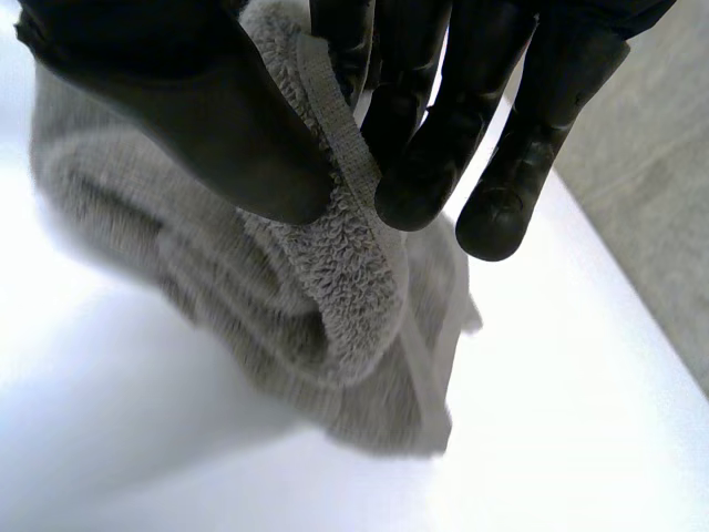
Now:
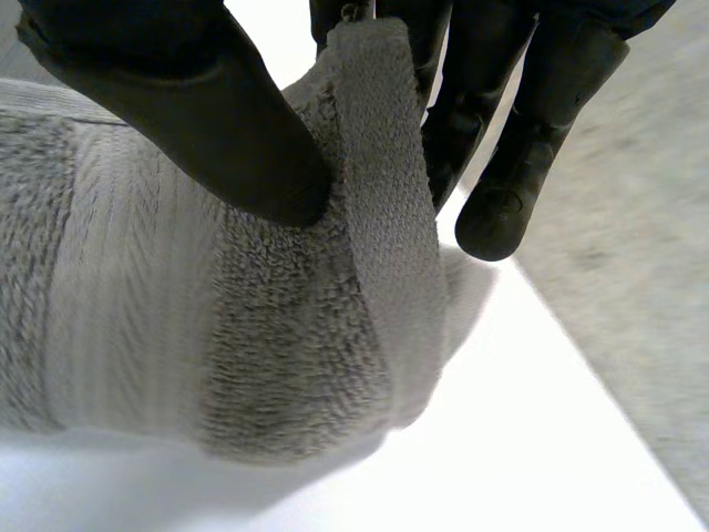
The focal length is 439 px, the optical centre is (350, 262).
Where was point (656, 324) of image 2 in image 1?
out of view
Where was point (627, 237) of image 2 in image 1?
out of view
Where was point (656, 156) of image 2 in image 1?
out of view
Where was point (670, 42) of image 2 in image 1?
out of view
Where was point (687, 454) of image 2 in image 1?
out of view
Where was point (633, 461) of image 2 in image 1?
out of view
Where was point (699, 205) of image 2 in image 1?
out of view
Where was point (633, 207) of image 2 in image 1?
out of view
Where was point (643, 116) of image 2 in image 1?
out of view
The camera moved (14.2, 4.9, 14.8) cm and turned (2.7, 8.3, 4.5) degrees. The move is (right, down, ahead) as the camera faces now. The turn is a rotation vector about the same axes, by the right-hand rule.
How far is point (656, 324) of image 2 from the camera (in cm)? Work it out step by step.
Match in image 1: out of view, so can't triangulate
Depth: about 43.4 cm
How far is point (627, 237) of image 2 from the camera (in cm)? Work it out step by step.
Match in image 1: out of view, so can't triangulate
Depth: about 44.5 cm
